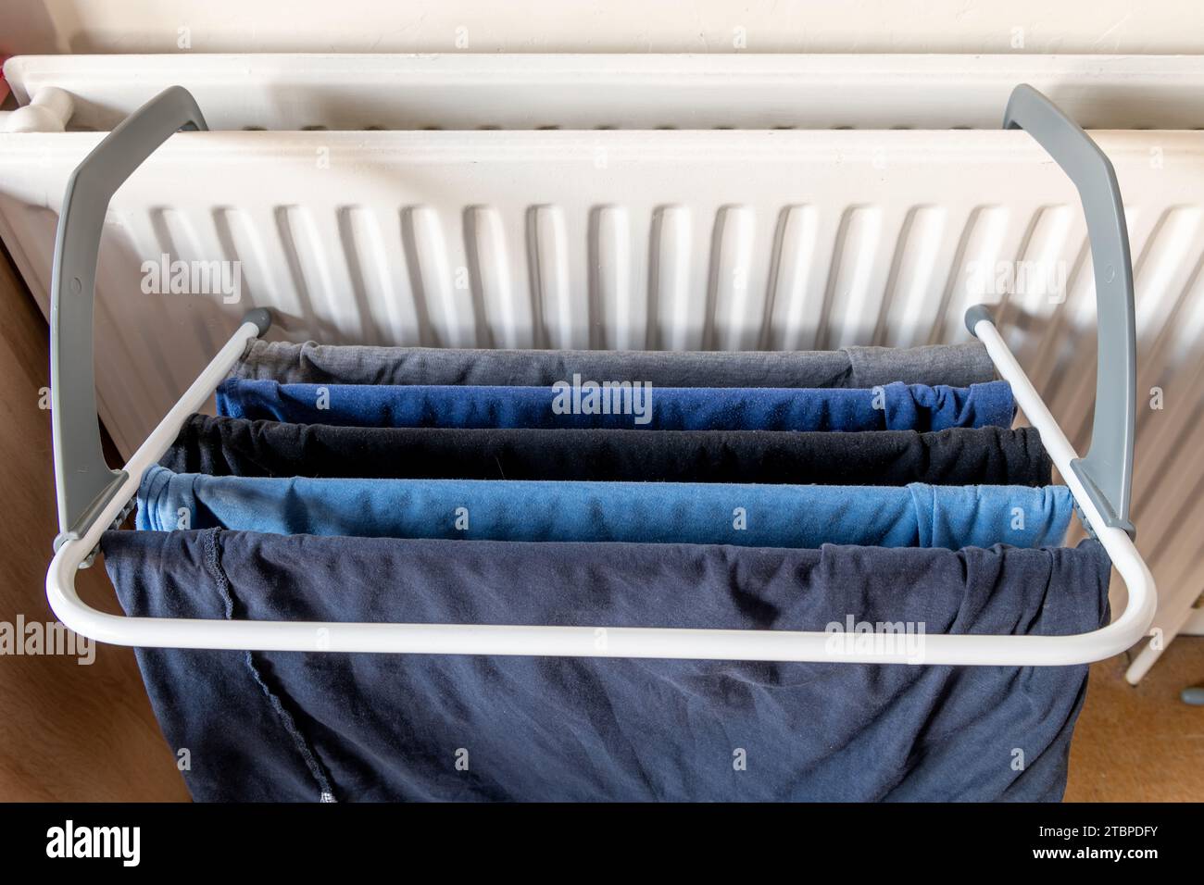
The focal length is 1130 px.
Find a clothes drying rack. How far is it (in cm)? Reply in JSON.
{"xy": [113, 491], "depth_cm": 58.0}
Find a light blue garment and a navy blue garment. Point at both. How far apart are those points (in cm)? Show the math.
Light blue garment: at (607, 511), depth ≈ 57.0 cm
Navy blue garment: at (607, 696), depth ≈ 59.1 cm
Gap in the image plane ≈ 9.8 cm
Depth gap = 59.1 − 57.0 = 2.1 cm
Straight-line distance = √(gap in the image plane² + depth gap²) = √(9.8² + 2.1²) = 10.0 cm
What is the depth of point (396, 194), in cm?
67.9
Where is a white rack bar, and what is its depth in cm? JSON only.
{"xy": [602, 640], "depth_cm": 52.2}
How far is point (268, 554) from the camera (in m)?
0.550
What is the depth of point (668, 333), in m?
0.776
